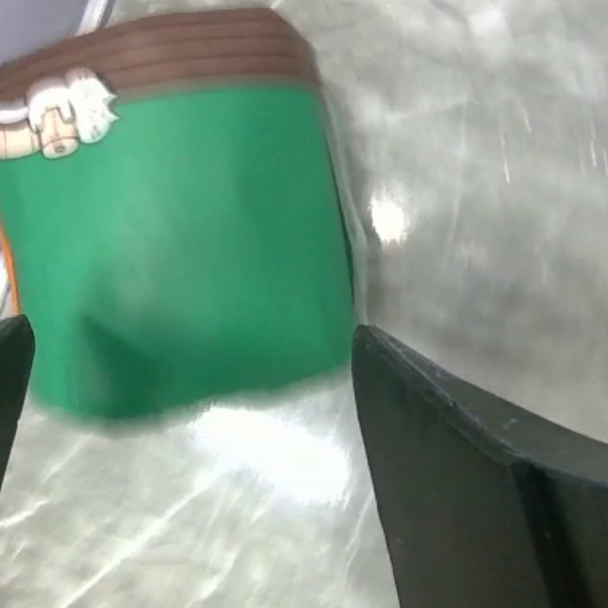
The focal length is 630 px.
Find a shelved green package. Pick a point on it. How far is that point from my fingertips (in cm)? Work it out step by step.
Where the fingertips would meet: at (189, 337), depth ≈ 14.9 cm
Shelved green package: at (154, 146), depth ≈ 16.9 cm
Ahead = object depth - fingertip depth = 16.9 - 14.9 = 2.0 cm
Right of the fingertips ≈ -1.0 cm
Down from the fingertips ≈ -4.9 cm
Straight-line distance = √(ahead² + right² + down²) = √(2.0² + (-1.0)² + (-4.9)²) = 5.4 cm
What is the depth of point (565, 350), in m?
0.23
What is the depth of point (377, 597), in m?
0.25
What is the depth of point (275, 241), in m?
0.18
